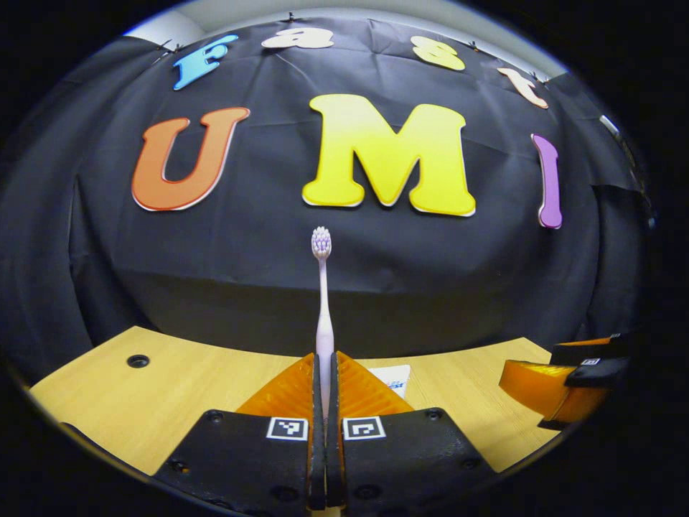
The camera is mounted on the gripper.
Please tell me the depth of the spot at pixel (490, 286) as seen from the camera. Answer in a sentence.
The scene depth at the spot at pixel (490, 286) is 466 mm.
Please tell me the depth of the spot at pixel (453, 301) as seen from the camera. Answer in a sentence.
The scene depth at the spot at pixel (453, 301) is 460 mm.
Please tell me the depth of the spot at pixel (372, 152) as seen from the camera. Answer in a sentence.
The scene depth at the spot at pixel (372, 152) is 410 mm.
Please tell me the depth of the spot at pixel (294, 221) as seen from the camera. Answer in a sentence.
The scene depth at the spot at pixel (294, 221) is 421 mm.
Please tell me the depth of the spot at pixel (330, 146) as seen from the camera. Answer in a sentence.
The scene depth at the spot at pixel (330, 146) is 409 mm.
Please tell me the depth of the spot at pixel (451, 204) as seen from the camera. Answer in a sentence.
The scene depth at the spot at pixel (451, 204) is 427 mm.
